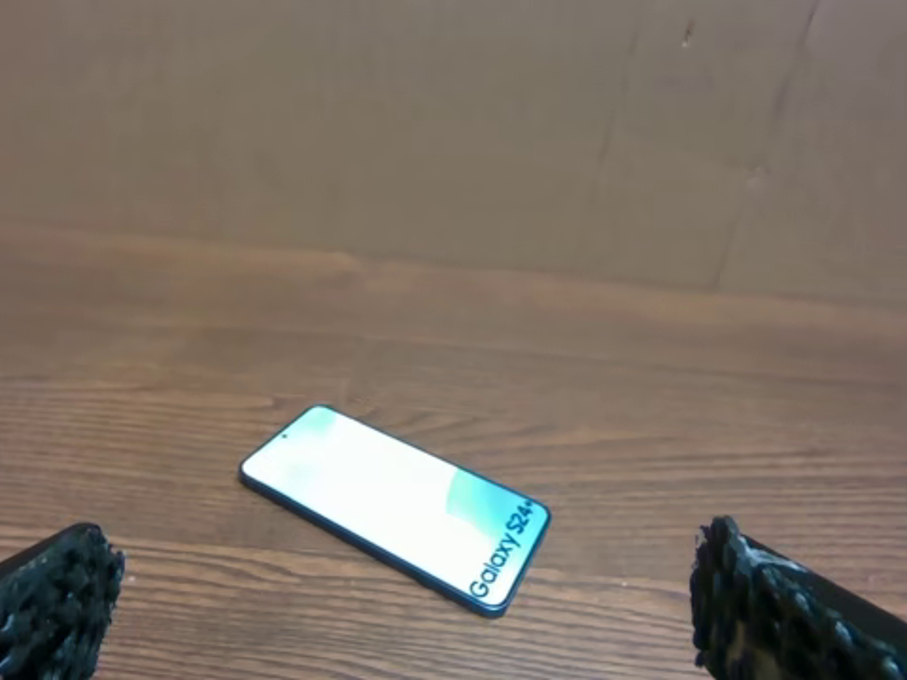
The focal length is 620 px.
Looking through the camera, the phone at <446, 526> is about 30.7 cm away.
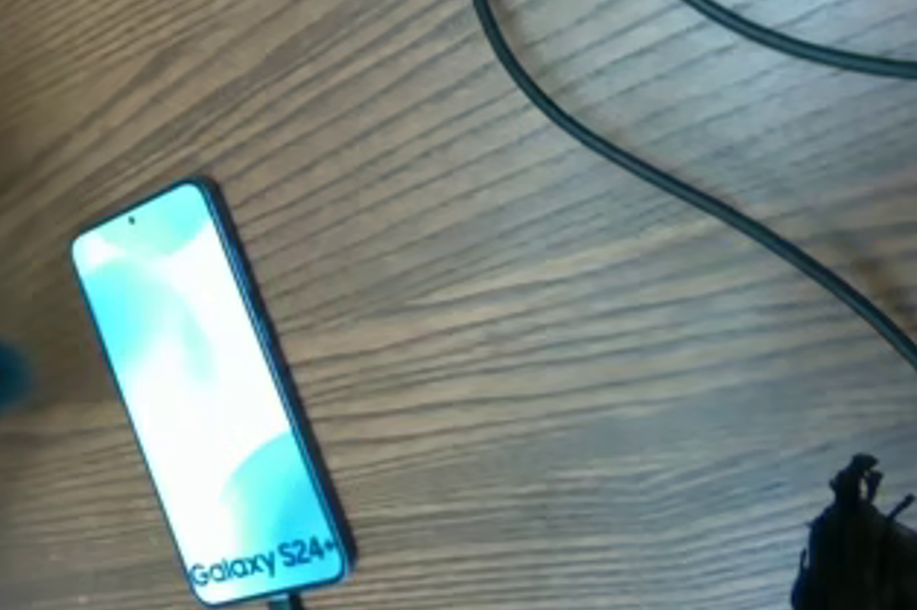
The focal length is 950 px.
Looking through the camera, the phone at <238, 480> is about 36.2 cm away.
